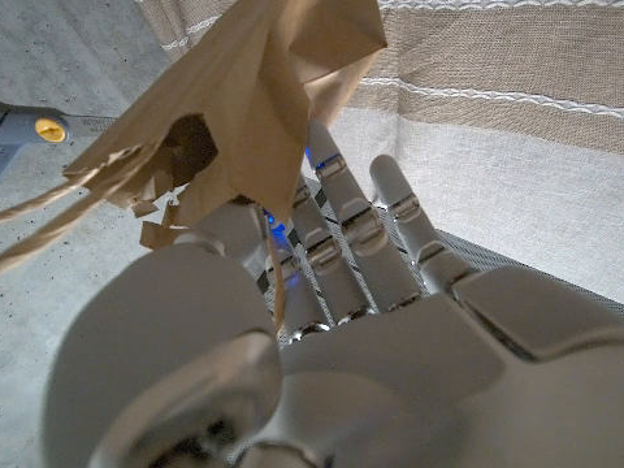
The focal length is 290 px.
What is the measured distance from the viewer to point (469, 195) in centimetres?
56.6

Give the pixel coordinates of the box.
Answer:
(259, 89)

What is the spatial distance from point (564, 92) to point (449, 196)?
254 mm

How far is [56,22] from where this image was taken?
662 millimetres

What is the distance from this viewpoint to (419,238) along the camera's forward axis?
0.385 feet

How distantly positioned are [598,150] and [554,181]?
0.069 meters

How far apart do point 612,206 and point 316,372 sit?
58.0 cm

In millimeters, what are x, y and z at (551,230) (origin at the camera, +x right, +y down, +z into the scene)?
(434, -5, 511)

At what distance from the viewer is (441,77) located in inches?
17.18

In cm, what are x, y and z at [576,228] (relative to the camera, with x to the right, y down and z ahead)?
(45.0, -0.9, 47.9)

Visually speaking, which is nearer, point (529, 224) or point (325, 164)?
point (325, 164)

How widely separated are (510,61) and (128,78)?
2.860ft

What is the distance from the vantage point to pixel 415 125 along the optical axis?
516 millimetres

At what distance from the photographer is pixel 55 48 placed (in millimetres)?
670

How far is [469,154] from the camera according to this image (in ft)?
1.651

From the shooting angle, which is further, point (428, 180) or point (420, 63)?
point (428, 180)

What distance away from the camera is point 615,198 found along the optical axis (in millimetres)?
412
